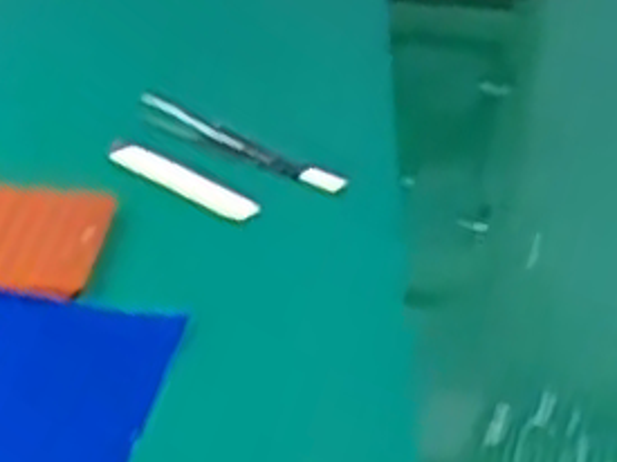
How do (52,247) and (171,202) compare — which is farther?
(171,202)

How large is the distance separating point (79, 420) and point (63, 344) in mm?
42

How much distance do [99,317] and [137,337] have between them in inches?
0.86

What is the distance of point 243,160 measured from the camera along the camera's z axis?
0.664 meters

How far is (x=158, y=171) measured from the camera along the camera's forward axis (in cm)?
65.3

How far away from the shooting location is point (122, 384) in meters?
0.495

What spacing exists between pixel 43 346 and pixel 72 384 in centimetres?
2.5

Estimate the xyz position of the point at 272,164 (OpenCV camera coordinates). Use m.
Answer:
(-0.018, -0.033, 0.665)

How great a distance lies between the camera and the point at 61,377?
1.623 ft

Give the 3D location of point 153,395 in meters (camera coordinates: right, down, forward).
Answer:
(-0.059, 0.063, 0.498)

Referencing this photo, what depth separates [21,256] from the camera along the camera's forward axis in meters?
0.549

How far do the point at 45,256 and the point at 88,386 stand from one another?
0.080m

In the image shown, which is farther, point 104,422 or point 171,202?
point 171,202

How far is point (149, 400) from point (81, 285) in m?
0.081

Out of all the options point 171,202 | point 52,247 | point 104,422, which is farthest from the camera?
point 171,202

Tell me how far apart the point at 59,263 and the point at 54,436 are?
0.336 feet

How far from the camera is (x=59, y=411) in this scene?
0.480 m

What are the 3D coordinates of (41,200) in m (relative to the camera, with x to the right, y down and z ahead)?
(-0.120, -0.014, 0.590)

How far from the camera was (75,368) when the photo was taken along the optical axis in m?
0.498

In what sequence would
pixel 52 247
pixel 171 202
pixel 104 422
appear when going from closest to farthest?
pixel 104 422
pixel 52 247
pixel 171 202

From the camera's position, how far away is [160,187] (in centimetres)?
63.6

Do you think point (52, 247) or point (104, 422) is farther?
point (52, 247)

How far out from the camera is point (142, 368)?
1.659ft
